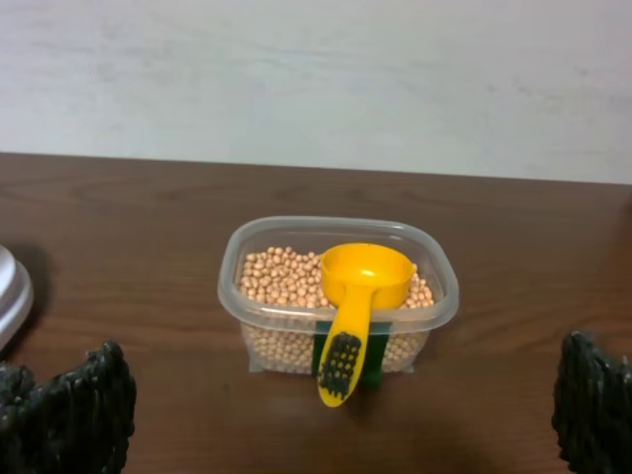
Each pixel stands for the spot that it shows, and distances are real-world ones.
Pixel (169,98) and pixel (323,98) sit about 20.0cm from each other.
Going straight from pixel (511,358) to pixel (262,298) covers 19.6cm.
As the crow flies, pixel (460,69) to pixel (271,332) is 46.1cm.
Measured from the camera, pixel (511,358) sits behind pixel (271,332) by 5.8cm.
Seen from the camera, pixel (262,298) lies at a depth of 29.1cm.
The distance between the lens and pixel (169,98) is 56.1cm.
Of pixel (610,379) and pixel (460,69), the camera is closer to pixel (610,379).
